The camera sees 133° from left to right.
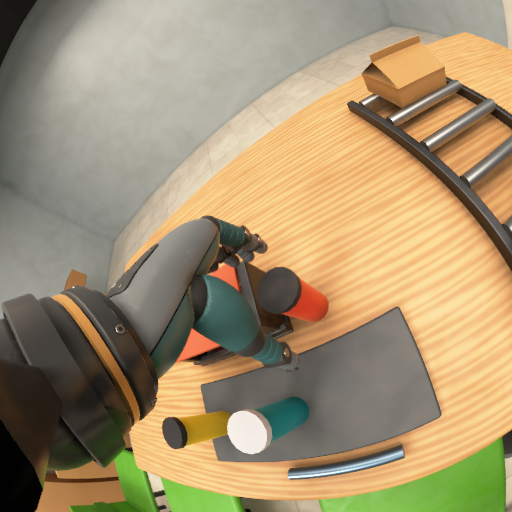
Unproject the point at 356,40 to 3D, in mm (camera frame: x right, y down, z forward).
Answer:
(1388, -2977, 1781)

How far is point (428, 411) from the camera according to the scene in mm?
135

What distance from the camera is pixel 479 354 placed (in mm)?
128

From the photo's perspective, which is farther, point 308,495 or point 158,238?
point 158,238

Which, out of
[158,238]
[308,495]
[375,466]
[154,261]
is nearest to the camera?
[154,261]

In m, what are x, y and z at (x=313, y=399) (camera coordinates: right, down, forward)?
(0.067, 0.167, 0.215)

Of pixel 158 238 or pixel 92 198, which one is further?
pixel 92 198

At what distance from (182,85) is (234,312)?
299.9cm

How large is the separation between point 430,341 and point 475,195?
178 millimetres

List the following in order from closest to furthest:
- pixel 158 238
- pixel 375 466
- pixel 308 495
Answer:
pixel 375 466 < pixel 308 495 < pixel 158 238

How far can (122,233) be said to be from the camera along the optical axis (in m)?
3.552

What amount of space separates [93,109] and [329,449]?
11.264 ft

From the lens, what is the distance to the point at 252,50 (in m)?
1.857

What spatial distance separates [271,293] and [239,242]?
0.196ft

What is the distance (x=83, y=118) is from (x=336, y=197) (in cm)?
331.1

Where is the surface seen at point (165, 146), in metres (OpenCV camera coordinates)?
(-1.261, -1.526, 2.650)

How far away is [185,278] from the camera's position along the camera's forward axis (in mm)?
92

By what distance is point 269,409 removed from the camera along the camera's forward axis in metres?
0.175

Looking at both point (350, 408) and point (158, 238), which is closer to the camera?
point (350, 408)

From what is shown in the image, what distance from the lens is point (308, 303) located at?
211 millimetres

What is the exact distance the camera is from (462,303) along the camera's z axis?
6.32 inches

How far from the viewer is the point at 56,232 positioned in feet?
8.629

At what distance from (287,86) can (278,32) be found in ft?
2.565
